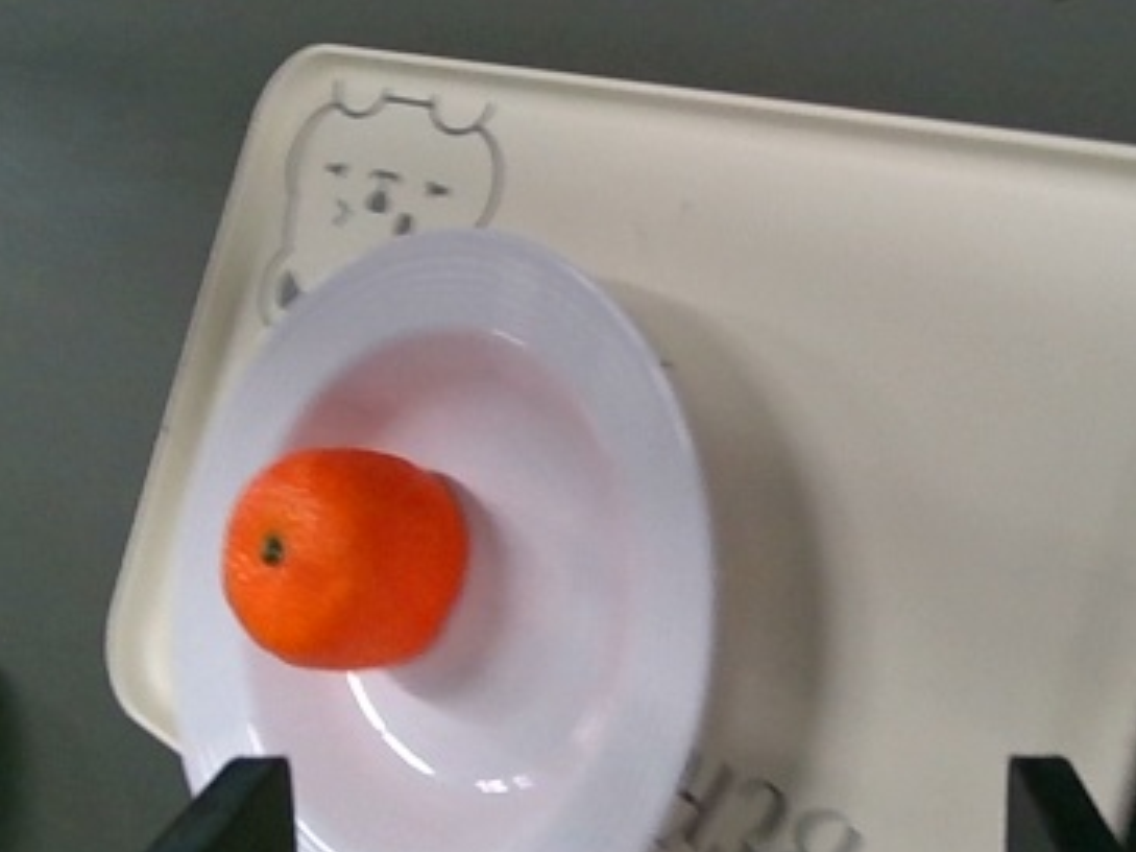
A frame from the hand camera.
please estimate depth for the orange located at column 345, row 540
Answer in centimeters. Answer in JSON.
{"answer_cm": 35.4}
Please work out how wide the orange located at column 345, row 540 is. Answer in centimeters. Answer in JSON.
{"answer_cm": 7.3}
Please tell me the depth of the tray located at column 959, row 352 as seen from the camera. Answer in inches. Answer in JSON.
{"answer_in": 12.4}
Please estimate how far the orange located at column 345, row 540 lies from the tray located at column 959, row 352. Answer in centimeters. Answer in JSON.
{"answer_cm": 18.4}
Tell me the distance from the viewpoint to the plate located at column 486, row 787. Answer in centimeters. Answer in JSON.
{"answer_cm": 37.7}
